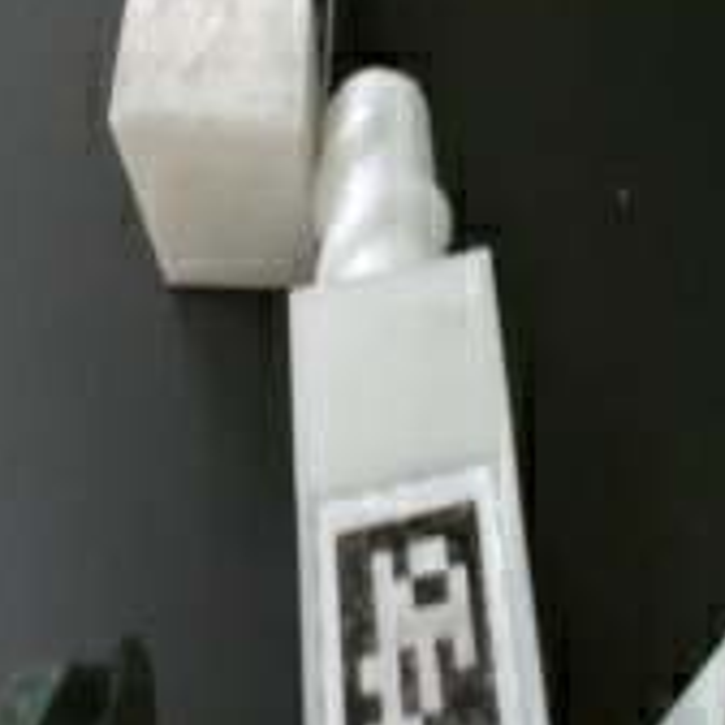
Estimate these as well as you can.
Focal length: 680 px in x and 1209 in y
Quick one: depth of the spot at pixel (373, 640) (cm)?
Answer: 8.9 cm
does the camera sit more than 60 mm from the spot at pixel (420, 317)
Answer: yes
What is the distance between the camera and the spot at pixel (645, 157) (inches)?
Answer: 5.5 in
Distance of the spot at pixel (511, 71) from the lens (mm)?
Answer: 147 mm
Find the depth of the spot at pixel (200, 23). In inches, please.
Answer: 4.5 in
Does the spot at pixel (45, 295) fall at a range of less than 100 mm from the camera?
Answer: no
